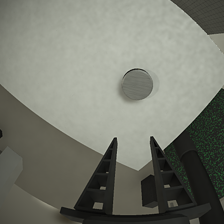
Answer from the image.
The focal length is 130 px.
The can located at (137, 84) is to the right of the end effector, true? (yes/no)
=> Yes.
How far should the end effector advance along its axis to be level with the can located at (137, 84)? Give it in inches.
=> Around 8.2 in.
